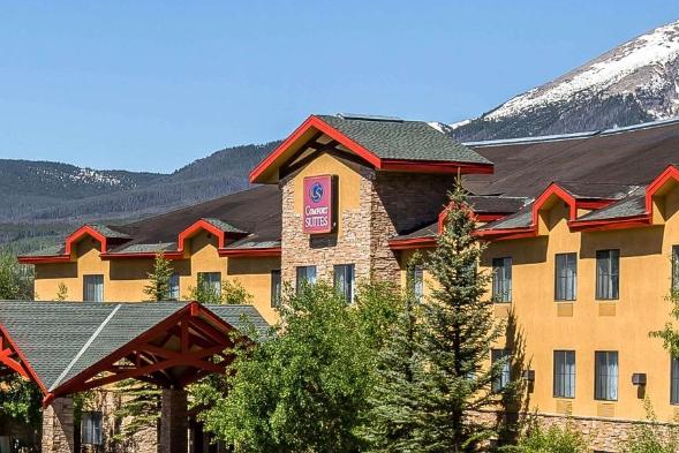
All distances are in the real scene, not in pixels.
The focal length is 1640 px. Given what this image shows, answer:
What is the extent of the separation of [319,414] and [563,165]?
20.9 meters

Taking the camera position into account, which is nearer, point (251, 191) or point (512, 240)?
point (512, 240)

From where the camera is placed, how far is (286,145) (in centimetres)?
5749

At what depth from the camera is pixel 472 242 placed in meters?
49.3

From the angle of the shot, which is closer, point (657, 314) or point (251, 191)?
point (657, 314)

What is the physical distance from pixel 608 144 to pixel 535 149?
5153mm

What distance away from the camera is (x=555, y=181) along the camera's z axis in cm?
5230

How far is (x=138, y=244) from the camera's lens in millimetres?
69292

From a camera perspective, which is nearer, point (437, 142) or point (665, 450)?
point (665, 450)

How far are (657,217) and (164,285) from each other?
2454cm

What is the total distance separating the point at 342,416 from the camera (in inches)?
1697

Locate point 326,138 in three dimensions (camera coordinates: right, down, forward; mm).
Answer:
(-440, -3037, 56705)

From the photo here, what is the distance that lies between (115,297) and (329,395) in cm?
2840

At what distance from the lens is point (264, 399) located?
41.9 m

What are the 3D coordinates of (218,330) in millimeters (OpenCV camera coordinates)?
(-3655, 3130, 49576)

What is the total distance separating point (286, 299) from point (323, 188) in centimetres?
461

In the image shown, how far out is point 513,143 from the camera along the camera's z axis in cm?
6889

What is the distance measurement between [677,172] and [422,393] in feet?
35.0

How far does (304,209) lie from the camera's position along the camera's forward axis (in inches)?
2264

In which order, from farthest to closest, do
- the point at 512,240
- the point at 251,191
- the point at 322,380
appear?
1. the point at 251,191
2. the point at 512,240
3. the point at 322,380

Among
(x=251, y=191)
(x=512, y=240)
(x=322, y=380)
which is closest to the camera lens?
(x=322, y=380)

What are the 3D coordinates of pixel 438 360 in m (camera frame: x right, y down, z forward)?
(2.93, 3.95, 48.67)

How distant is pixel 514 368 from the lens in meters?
50.6
